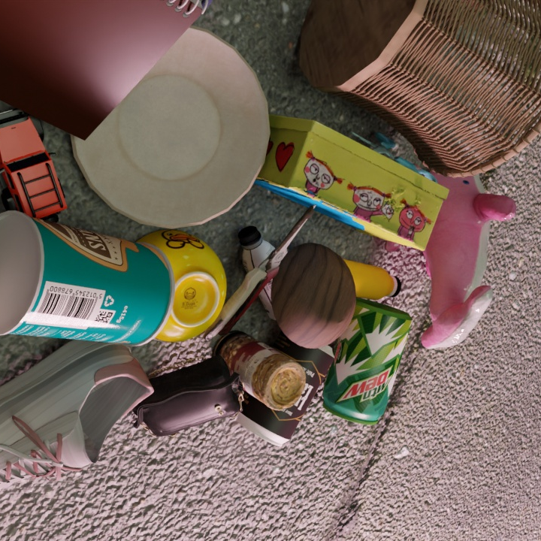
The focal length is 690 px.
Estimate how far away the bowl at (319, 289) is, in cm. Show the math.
Edge pixels: (313, 243), (313, 349)
Physical span ≈ 11.8 cm
Span in the image = 349 - 243 = 106 px
Distance = focal length · physical span / span in the image = 690 · 11.8 / 106 = 76.8 cm
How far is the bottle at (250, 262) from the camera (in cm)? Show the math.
Edge pixels: (255, 226), (268, 316)
Physical span ≈ 10.2 cm
Span in the image = √((268 - 255)² + (316 - 226)²) = 91 px
Distance = focal length · physical span / span in the image = 690 · 10.2 / 91 = 77.3 cm
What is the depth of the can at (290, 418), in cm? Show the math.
Edge pixels: (327, 345), (281, 446)
Physical span ≈ 13.0 cm
Span in the image = √((327 - 281)² + (446 - 345)²) = 111 px
Distance = focal length · physical span / span in the image = 690 · 13.0 / 111 = 80.8 cm
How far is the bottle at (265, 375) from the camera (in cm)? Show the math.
Edge pixels: (218, 341), (300, 396)
Physical span ≈ 11.0 cm
Span in the image = √((300 - 218)² + (396 - 341)²) = 99 px
Distance = focal length · physical span / span in the image = 690 · 11.0 / 99 = 76.7 cm
